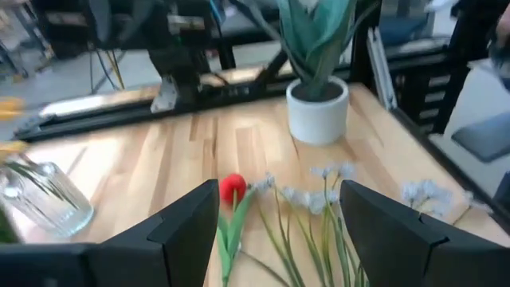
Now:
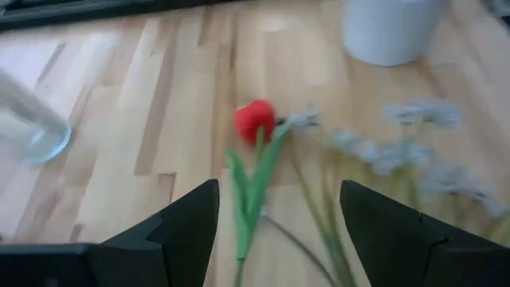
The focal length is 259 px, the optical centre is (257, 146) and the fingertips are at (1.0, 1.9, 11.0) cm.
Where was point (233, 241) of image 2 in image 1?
[219, 267]
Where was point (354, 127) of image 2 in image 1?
[299, 187]
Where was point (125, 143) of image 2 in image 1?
[136, 214]
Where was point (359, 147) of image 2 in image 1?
[301, 198]
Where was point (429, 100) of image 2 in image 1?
[348, 164]
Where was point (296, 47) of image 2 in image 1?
[259, 137]
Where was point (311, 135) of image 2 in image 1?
[271, 195]
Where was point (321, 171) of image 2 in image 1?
[279, 217]
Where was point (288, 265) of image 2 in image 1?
[259, 283]
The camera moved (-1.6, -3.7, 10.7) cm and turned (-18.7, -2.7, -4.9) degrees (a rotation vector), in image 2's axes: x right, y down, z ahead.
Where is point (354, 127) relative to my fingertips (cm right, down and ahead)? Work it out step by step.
Same point in image 1: (299, 187)
Lens distortion: small
With the camera's turn undone = (299, 187) rotated by (18.7, 2.7, 4.9) degrees = (312, 106)
Disparity in x = 312 − 354 = -42 px
Pixels from centre = 312 − 257 = 55 px
Depth = (focal length × move right − pixels from centre × move ahead) / disparity = (259 × (-1.6) − 55 × 10.7) / (-42) = (-414.4 − 588.5) / (-42) = -1002.9 / (-42) = 23.9 cm
Right of the camera = (x − centre x) × depth / focal length = (354 − 257) × 23.9 / 259 = 9.0 cm
Down from the camera = (y − centre y) × depth / focal length = (127 − 146) × 23.9 / 259 = -1.8 cm
Offset = (right, down, depth) − fingertips = (9.0, -1.8, 23.9) − (1.0, 1.9, 11.0) = (8.0, -3.7, 12.9) cm
Is that point where the fingertips would close? no
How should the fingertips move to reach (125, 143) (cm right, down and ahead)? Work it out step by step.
Same point in image 1: (136, 214)
Lens distortion: small
With the camera's turn undone = (136, 214) rotated by (18.7, 2.7, 4.9) degrees = (152, 118)
Disparity in x = 152 − 125 = 27 px
Pixels from centre = 152 − 257 = -105 px
Depth = (focal length × move right − pixels from centre × move ahead) / disparity = (259 × (-1.6) − (-105) × 10.7) / 27 = (-414.4 − (-1123.5)) / 27 = 709.1 / 27 = 26.3 cm
Right of the camera = (x − centre x) × depth / focal length = (125 − 257) × 26.3 / 259 = -13.4 cm
Down from the camera = (y − centre y) × depth / focal length = (143 − 146) × 26.3 / 259 = -0.3 cm
Offset = (right, down, depth) − fingertips = (-13.4, -0.3, 26.3) − (1.0, 1.9, 11.0) = (-14.4, -2.2, 15.3) cm
Is that point where the fingertips would close? no
